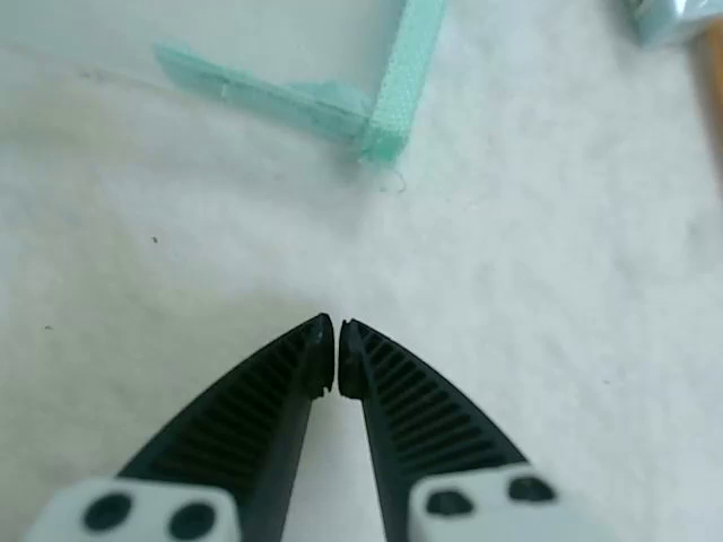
- Tell me the distance from the camera to point [490, 298].
- 7.2 in
- Let me know the depth of point [569, 162].
- 7.7 in
- Tell me how far into the scene point [520, 165] sits, measured from the camera.
- 7.6 in
- At what distance from the camera does point [546, 487] appear?
- 3.2 in
- Estimate the camera's range to point [201, 147].
- 6.9 in
